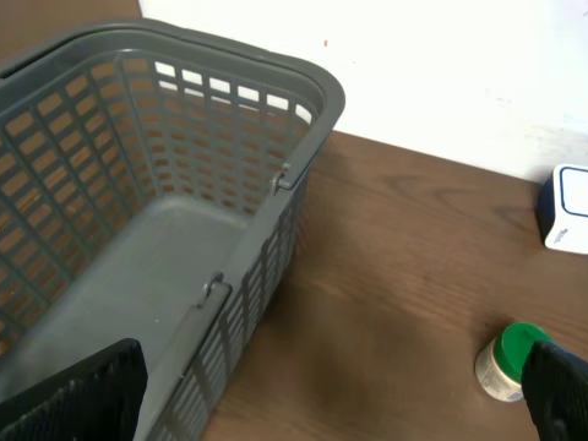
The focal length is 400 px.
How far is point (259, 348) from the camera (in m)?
0.50
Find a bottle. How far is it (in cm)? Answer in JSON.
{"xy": [501, 359], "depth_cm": 44.1}
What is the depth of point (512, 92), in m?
0.64
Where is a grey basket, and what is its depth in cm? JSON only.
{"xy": [147, 129], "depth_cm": 51.6}
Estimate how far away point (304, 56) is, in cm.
69.5
